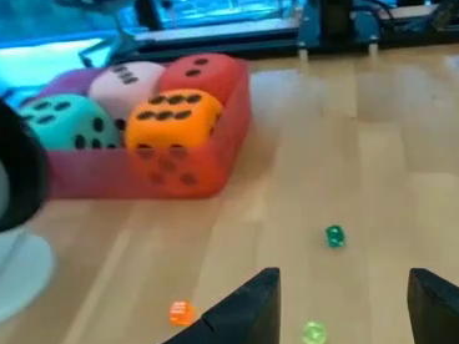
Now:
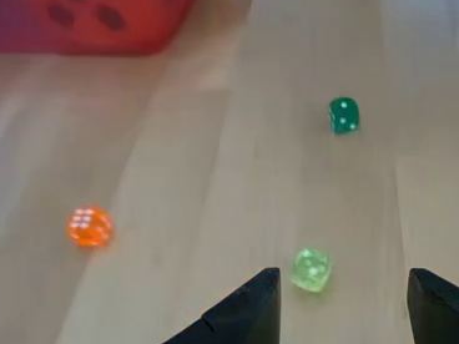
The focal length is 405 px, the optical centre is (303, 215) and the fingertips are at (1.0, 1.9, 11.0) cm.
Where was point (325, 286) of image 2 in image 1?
out of view
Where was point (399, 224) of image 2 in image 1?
[370, 305]
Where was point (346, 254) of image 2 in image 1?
[338, 324]
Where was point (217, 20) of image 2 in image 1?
[252, 173]
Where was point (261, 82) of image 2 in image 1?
[282, 215]
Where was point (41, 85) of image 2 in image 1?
[143, 221]
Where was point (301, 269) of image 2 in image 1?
[308, 333]
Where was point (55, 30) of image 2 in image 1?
[152, 185]
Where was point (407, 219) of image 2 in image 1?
[375, 302]
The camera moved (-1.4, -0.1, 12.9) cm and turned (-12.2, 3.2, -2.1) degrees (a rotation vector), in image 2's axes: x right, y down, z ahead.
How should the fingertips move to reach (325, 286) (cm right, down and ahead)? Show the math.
Same point in image 1: out of view, so can't triangulate
Depth ≈ 17.3 cm
Right of the camera = (x - centre x) × depth / focal length = (325 - 303) × 17.3 / 405 = 0.9 cm
Down from the camera = (y - centre y) × depth / focal length = (286 - 215) × 17.3 / 405 = 3.0 cm
From the fingertips = (right, down, depth) - fingertips = (0.9, 3.0, 17.3) - (1.0, 1.9, 11.0) = (-0.1, 1.1, 6.3) cm
Would the fingertips close on that exact spot? no
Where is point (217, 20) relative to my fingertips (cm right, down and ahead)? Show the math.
Same point in image 1: (252, 173)
Lens distortion: small
Without the rotation = (252, 173) rotated by (12.2, -3.2, 2.1) degrees = (229, 79)
Shift in y = 79 - 20 = 59 px
Pixels from centre = 79 - 215 = -136 px
Depth = (focal length × move down - pixels from centre × move ahead) / shift = (405 × (-0.1) - (-136) × 12.9) / 59 = (-40.5 - (-1754.4)) / 59 = 1713.9 / 59 = 29.0 cm
Right of the camera = (x - centre x) × depth / focal length = (217 - 303) × 29.0 / 405 = -6.2 cm
Down from the camera = (y - centre y) × depth / focal length = (20 - 215) × 29.0 / 405 = -14.0 cm
From the fingertips = (right, down, depth) - fingertips = (-6.2, -14.0, 29.0) - (1.0, 1.9, 11.0) = (-7.2, -15.9, 18.0) cm
Would the fingertips close on that exact spot? no
